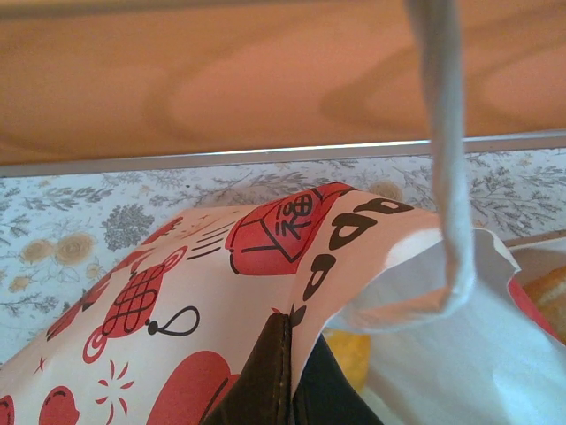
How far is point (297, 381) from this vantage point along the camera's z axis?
6.2cm

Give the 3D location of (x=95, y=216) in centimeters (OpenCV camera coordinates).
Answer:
(-21.8, 0.6, 39.9)

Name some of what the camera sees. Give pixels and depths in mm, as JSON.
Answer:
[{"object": "paper bag", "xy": [178, 293], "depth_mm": 166}]

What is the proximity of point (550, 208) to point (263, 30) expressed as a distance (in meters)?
0.379

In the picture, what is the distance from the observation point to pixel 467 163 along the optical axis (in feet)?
1.435

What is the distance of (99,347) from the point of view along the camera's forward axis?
0.170 metres

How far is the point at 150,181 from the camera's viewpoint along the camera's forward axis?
42.9 centimetres

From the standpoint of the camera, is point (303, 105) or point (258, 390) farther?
point (303, 105)

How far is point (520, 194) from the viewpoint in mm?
407

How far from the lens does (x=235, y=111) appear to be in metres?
0.434

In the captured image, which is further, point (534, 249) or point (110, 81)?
point (110, 81)

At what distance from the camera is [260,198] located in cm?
41.0

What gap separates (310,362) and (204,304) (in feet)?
0.332

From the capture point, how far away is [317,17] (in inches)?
13.84

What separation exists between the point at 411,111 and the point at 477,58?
3.57 inches

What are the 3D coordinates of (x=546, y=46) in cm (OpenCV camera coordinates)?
(30.1, -18.9, 39.1)

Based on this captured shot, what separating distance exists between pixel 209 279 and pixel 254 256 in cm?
2.5

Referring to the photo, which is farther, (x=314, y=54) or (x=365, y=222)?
(x=314, y=54)
